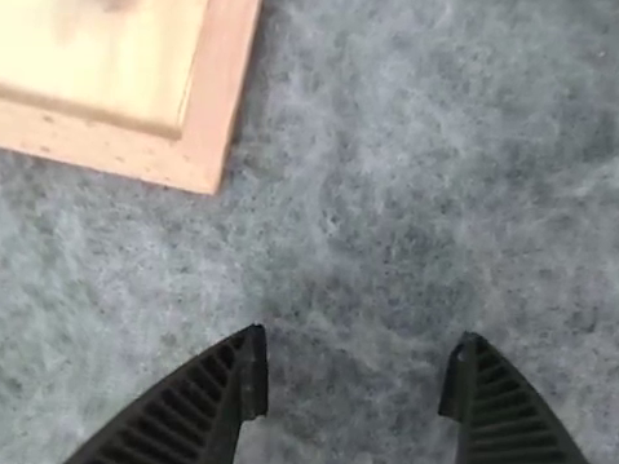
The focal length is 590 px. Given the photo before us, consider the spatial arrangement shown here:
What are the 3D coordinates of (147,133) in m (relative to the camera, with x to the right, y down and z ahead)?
(-0.034, -0.020, 0.122)

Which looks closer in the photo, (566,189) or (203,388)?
(203,388)

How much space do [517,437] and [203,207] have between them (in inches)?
3.03

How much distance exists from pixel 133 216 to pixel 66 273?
0.063 ft

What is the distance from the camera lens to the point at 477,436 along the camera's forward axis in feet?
0.329

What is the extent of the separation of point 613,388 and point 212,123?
0.371ft

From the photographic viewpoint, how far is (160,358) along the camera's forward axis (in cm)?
13.1

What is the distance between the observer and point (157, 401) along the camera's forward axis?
9.8 cm

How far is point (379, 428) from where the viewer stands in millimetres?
137

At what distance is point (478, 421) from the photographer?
4.09 inches

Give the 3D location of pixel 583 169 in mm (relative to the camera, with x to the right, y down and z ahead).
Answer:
(63, -14, 137)

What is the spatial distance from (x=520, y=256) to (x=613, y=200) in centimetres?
2.5

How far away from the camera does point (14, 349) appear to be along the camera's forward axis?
0.127 meters

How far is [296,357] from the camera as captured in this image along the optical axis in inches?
5.26

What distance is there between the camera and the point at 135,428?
92 millimetres

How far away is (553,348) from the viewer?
0.140 m

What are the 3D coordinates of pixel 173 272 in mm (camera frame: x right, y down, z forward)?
(-30, 9, 130)

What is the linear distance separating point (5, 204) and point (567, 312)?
0.423 feet

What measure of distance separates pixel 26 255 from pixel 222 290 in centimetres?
4.3

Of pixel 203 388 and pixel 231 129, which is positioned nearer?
pixel 203 388

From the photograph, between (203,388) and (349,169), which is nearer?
(203,388)
